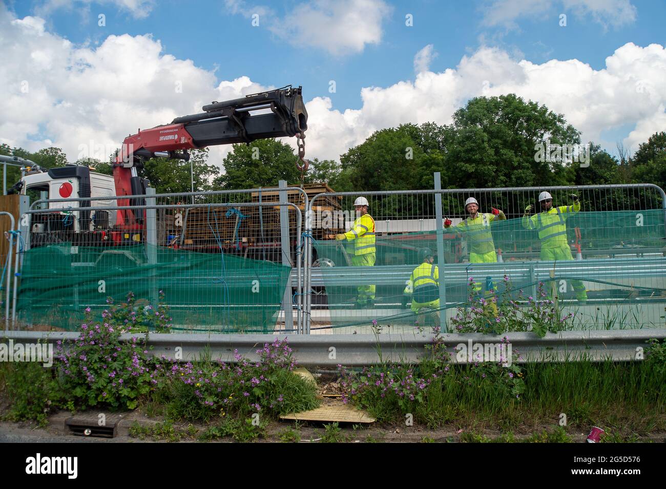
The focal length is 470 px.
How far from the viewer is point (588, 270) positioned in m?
5.12

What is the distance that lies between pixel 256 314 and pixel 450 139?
44840 mm

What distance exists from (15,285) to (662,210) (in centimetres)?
773

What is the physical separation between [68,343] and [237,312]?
1.80 meters

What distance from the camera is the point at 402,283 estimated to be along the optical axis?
5191mm

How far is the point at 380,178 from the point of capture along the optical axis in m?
46.8

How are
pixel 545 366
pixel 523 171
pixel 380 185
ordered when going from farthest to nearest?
pixel 380 185
pixel 523 171
pixel 545 366

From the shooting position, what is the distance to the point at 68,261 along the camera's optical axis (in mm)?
5844

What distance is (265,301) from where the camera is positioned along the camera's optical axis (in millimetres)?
5348

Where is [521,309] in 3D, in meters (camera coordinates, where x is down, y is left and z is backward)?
(0.67, -1.94, -4.82)

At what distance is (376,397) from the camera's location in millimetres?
4422

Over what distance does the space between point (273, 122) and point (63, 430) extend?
5.96 meters

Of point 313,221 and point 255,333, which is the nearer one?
point 255,333

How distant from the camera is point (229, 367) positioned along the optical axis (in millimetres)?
4758

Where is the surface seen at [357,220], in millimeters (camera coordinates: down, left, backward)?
(-312, -316, -6059)

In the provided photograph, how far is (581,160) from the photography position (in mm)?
40000

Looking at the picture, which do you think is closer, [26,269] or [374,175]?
[26,269]

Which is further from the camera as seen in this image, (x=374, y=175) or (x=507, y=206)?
(x=374, y=175)

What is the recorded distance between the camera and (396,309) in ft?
16.8

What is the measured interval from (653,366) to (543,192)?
7.73 ft

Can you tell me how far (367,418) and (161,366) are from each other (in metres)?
2.23

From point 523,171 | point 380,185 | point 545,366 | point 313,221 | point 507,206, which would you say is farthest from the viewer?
point 380,185

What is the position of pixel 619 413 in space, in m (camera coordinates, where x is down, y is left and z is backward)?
(1.54, -2.60, -4.25)
